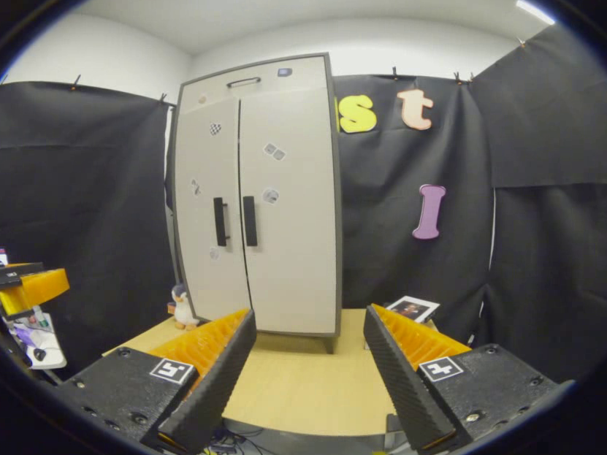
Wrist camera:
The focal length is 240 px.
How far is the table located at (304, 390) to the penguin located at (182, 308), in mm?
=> Approx. 608 mm
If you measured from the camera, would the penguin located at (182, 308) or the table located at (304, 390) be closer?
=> The table
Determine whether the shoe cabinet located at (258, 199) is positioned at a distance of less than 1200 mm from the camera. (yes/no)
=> Yes
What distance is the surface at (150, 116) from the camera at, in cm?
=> Approx. 121.5 cm
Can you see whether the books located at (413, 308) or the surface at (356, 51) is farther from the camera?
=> The surface at (356, 51)
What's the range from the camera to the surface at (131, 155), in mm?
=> Approx. 1145 mm
